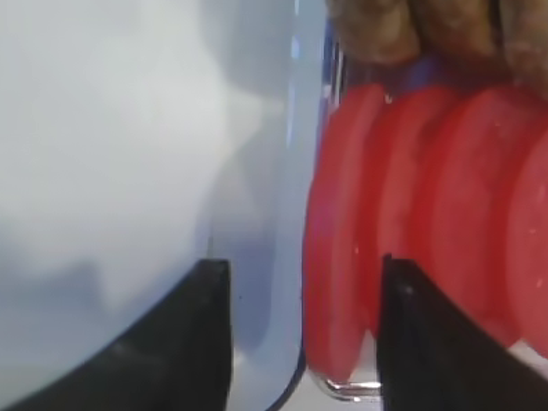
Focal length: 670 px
What's the z-distance of point (180,133) from the camera (mm)? Digits only. 216
How far is point (126,238) beyond point (432,44) as seen from the camera (mm)? Digits only. 49
what is distance of point (422,28) to the camera
Report lengths in mm. Digits only. 166
Please determine how far apart point (527,130) and point (422,28) are. Report lengths in mm. Digits only. 50
